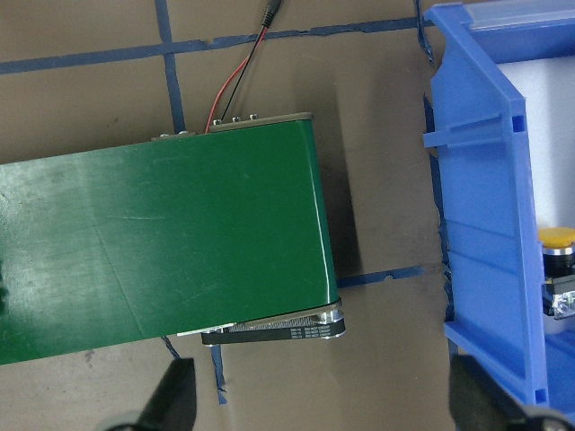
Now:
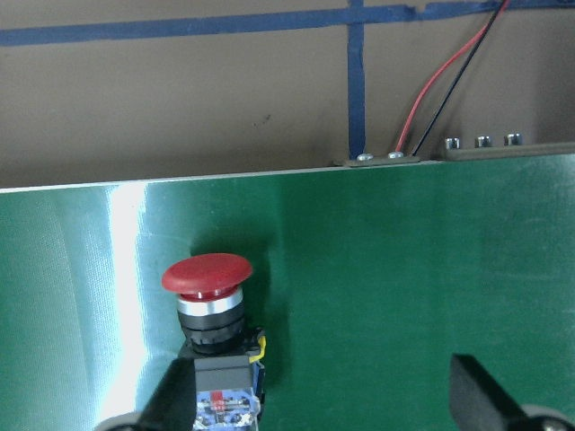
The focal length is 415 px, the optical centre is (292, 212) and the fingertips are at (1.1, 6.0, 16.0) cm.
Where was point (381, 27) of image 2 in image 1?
[186, 55]
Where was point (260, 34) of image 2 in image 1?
[104, 64]
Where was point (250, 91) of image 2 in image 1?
[101, 103]
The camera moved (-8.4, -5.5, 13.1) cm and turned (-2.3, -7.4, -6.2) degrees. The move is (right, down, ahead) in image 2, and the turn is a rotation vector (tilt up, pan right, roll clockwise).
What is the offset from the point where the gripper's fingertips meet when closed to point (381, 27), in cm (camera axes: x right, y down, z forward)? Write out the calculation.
Match in image 1: (186, 55)
Lens distortion: small
Without the rotation = (186, 55) rotated by (2.3, 7.4, 6.2) degrees = (258, 32)
Shift in x = 258 - 381 = -123 px
Pixels from centre = 258 - 292 = -34 px
Depth = (focal length × move right - pixels from centre × move ahead) / shift = (415 × (-8.4) - (-34) × 13.1) / (-123) = (-3486 - (-445.4)) / (-123) = -3040.6 / (-123) = 24.7 cm
Right of the camera = (x - centre x) × depth / focal length = (381 - 292) × 24.7 / 415 = 5.3 cm
Down from the camera = (y - centre y) × depth / focal length = (27 - 212) × 24.7 / 415 = -11.0 cm
Offset = (right, down, depth) - fingertips = (5.3, -11.0, 24.7) - (1.1, 6.0, 16.0) = (4.2, -17.0, 8.7) cm
Between the fingers? no
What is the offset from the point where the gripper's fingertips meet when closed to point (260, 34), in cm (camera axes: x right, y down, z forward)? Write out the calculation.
Match in image 1: (104, 64)
Lens distortion: small
Without the rotation = (104, 64) rotated by (2.3, 7.4, 6.2) degrees = (180, 36)
Shift in x = 180 - 260 = -80 px
Pixels from centre = 180 - 292 = -112 px
Depth = (focal length × move right - pixels from centre × move ahead) / shift = (415 × (-8.4) - (-112) × 13.1) / (-80) = (-3486 - (-1467.2)) / (-80) = -2018.8 / (-80) = 25.2 cm
Right of the camera = (x - centre x) × depth / focal length = (260 - 292) × 25.2 / 415 = -1.9 cm
Down from the camera = (y - centre y) × depth / focal length = (34 - 212) × 25.2 / 415 = -10.8 cm
Offset = (right, down, depth) - fingertips = (-1.9, -10.8, 25.2) - (1.1, 6.0, 16.0) = (-3.0, -16.8, 9.2) cm
Between the fingers? no
